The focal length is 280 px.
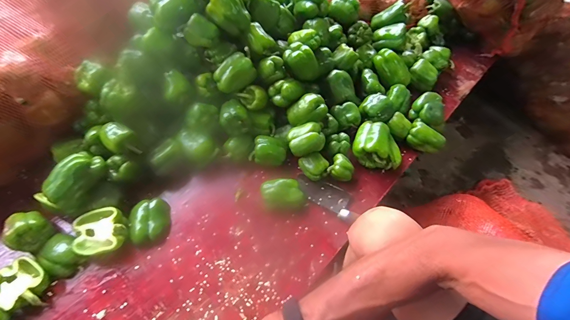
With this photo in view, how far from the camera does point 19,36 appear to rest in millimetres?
550

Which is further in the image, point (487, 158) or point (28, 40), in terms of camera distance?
point (487, 158)

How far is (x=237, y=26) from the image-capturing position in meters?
0.62

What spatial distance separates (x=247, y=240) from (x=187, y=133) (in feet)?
0.92

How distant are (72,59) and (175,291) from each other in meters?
0.55

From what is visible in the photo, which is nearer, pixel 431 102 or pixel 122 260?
pixel 122 260

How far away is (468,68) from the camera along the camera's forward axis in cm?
100.0

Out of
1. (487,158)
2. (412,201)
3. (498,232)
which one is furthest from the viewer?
(487,158)

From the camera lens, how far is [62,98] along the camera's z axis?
592 millimetres

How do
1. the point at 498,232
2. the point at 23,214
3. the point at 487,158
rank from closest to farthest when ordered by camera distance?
1. the point at 23,214
2. the point at 498,232
3. the point at 487,158

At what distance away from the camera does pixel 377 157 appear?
674mm

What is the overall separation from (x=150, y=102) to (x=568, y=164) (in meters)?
1.54

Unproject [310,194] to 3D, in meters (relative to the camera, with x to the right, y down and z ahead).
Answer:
(0.057, 0.080, 0.647)

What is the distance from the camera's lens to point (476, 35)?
103.1 cm

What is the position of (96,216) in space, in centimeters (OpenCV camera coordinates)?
(-36.9, 11.0, 55.7)

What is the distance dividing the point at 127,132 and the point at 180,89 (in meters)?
0.14

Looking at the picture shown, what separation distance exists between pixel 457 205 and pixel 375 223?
54.4 cm

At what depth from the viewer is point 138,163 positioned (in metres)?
0.60

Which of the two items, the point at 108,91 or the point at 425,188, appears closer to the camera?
the point at 108,91

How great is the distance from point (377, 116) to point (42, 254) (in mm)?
766

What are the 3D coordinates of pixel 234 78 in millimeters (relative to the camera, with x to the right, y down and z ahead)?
(-112, -181, 631)

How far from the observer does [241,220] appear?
611 mm

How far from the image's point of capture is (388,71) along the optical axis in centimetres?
82.3
